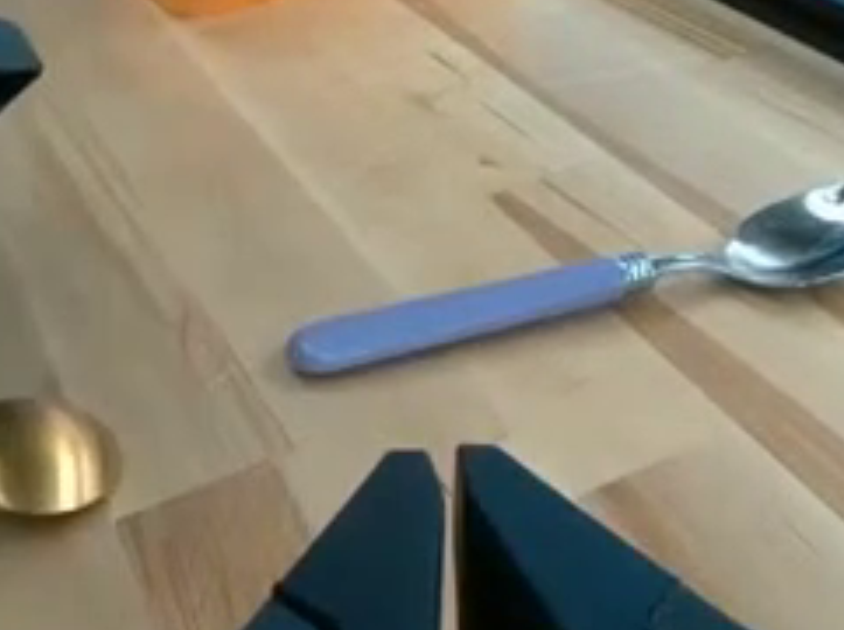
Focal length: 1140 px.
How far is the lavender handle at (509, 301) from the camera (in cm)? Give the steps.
True size ≈ 9.0 cm
Endpoints: (288, 357), (631, 271)
Size in pixels = √((631 − 288)² + (357 − 271)²) = 354 px
Distance = focal length × true size / size in pixels = 1140 × 9.0 / 354 = 29.0 cm
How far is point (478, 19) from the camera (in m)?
0.439
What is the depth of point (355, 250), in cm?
32.7
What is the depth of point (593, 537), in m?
0.084
